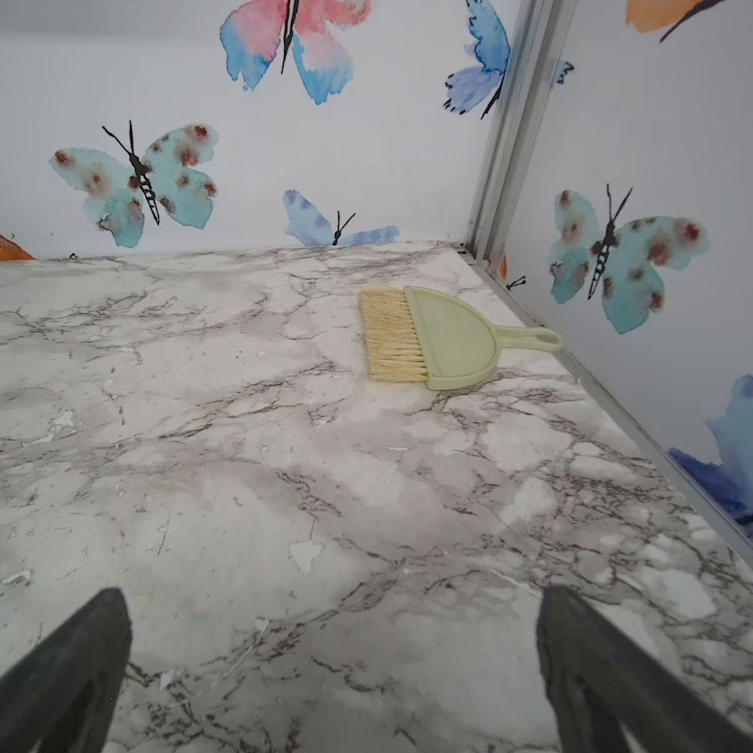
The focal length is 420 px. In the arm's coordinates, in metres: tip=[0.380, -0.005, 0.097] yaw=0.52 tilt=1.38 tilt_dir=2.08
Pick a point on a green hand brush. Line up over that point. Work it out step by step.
Green hand brush: at (434, 339)
Going straight down, the gripper lands at: (310, 740)
Gap right in the picture ≈ 0.087 m
Gap up in the picture ≈ 0.224 m
Picture right, in the arm's axes = (cos(yaw), sin(yaw)) = (cos(0.52), sin(0.52)) = (0.868, 0.497)
Picture up, in the arm's axes = (-sin(yaw), cos(yaw)) = (-0.497, 0.868)
Move = gap right × picture right + gap up × picture up = 0.087 × (0.868, 0.497) + 0.224 × (-0.497, 0.868) = (-0.036, 0.238) m
Target = tip + move = (0.380, -0.005) + (-0.036, 0.238) = (0.344, 0.233) m
Distance to move = √((-0.036)² + 0.238²) = 0.241 m
Lined up to begin with (within 0.02 m)? 0.241 ≥ 0.02, so no
